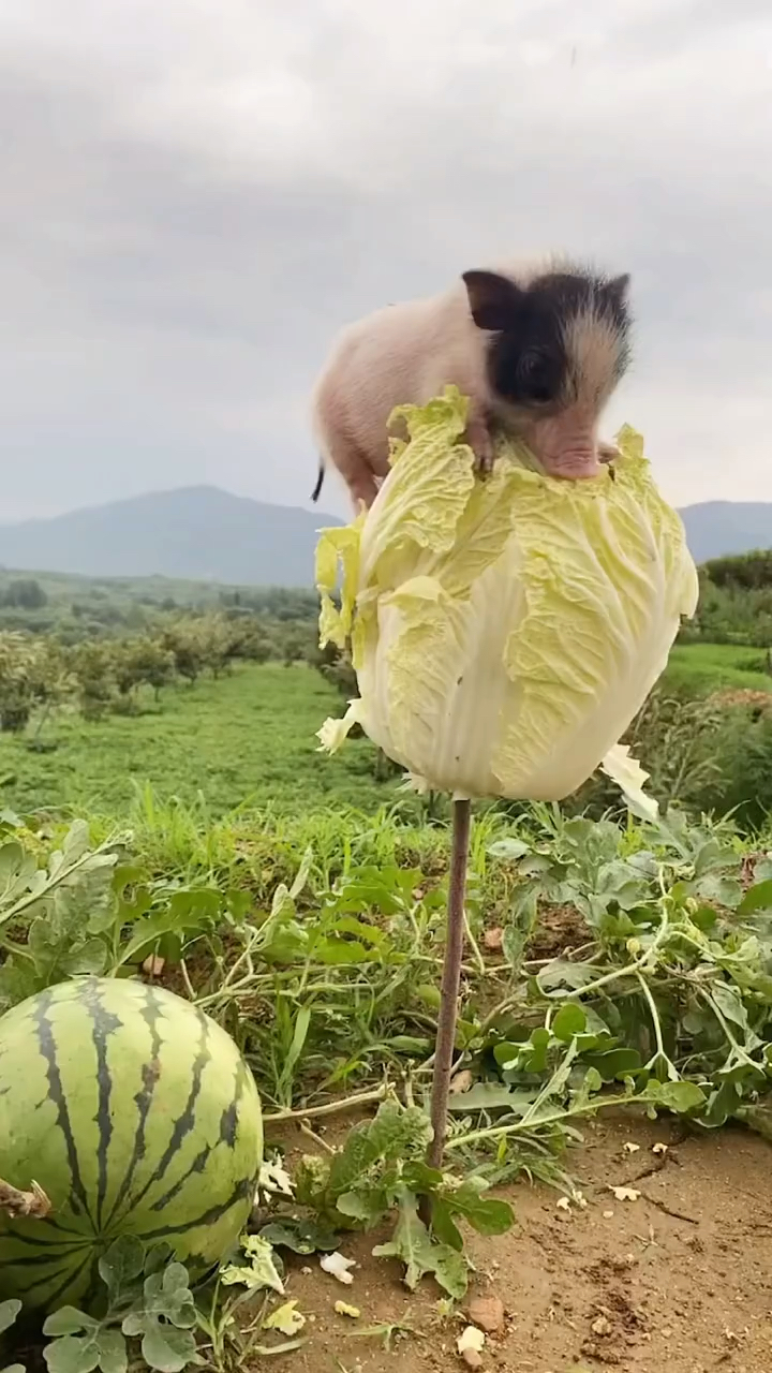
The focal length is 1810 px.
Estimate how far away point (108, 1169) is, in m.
1.142
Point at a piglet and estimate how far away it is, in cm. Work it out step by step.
Pixel: (491, 358)
Edge pixels: (312, 413), (628, 331)
Size in the image = √((628 − 312)² + (413 − 331)²) = 326 px
Actual size ≈ 20.0 cm
Distance from the camera = focal length × actual size ÷ size in the image = 1810 × 20.0 ÷ 326 = 111.0 cm
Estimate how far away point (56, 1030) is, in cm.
119.7
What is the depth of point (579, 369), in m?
1.083
